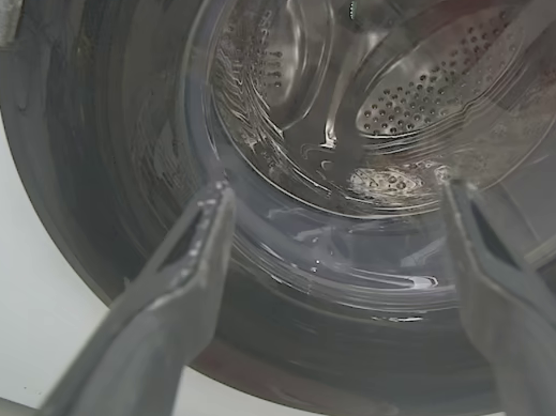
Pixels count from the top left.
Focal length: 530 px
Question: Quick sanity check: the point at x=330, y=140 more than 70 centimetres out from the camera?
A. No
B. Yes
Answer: A

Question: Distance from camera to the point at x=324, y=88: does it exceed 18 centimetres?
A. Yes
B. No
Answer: A

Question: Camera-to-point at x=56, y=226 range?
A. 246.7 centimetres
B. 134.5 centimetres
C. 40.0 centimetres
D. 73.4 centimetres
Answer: C

